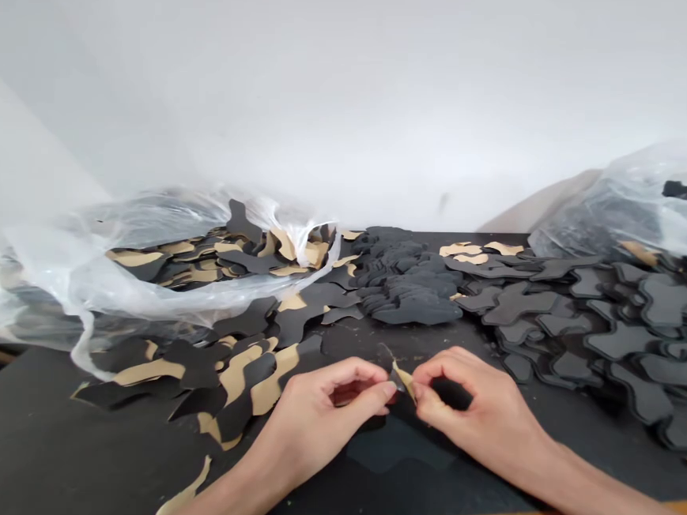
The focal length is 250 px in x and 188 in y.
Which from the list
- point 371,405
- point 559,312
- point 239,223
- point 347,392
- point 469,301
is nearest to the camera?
point 371,405

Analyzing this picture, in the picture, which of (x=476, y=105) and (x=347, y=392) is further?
(x=476, y=105)

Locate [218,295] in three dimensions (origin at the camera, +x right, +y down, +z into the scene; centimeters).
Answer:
(-14.8, 6.3, 33.3)

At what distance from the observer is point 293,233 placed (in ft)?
1.310

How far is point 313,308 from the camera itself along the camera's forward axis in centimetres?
36.6

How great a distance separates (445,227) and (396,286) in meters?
0.292

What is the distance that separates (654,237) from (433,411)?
1.399ft

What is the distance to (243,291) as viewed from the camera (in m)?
0.355

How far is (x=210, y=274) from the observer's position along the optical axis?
398 mm

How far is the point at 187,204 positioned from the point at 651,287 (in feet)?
2.033

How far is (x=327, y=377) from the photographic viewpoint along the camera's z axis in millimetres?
198

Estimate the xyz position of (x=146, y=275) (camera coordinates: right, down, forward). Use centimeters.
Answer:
(-20.7, 2.7, 30.9)

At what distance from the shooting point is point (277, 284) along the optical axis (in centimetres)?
39.5

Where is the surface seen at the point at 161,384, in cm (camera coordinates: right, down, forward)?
(-17.9, 16.9, 27.8)

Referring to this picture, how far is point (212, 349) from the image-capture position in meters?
0.318

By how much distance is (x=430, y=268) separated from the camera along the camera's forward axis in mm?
372

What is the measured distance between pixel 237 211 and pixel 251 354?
27.7 cm

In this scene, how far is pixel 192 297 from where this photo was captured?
30.8 cm

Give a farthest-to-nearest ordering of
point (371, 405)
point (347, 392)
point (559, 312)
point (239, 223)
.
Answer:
point (239, 223)
point (559, 312)
point (347, 392)
point (371, 405)

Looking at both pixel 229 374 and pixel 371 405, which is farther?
pixel 229 374

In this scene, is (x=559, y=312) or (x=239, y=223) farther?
(x=239, y=223)

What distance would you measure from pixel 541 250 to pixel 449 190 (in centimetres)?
25.7

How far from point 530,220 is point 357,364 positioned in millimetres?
607
